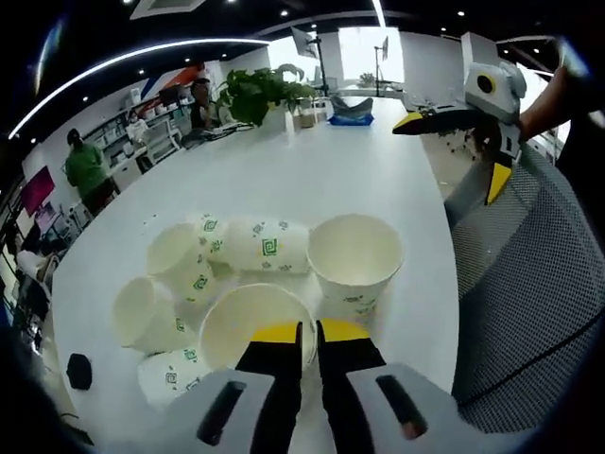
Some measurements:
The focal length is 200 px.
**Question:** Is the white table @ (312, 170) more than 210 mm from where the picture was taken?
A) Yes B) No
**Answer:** A) Yes

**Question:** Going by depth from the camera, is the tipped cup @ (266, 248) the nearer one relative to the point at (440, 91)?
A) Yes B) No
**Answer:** A) Yes

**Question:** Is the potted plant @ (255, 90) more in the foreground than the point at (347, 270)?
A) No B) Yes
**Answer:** A) No

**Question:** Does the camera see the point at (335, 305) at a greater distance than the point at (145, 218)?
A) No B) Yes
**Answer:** A) No

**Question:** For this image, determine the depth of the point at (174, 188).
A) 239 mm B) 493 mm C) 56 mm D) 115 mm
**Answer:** B) 493 mm

